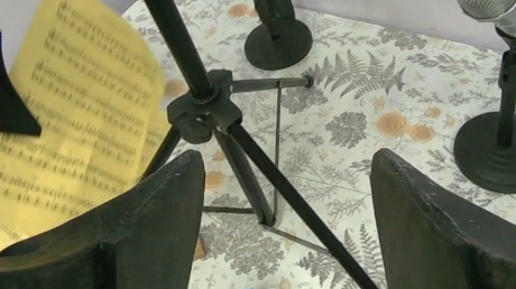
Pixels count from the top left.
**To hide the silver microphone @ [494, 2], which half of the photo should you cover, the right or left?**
right

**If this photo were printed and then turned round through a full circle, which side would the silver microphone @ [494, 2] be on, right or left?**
right

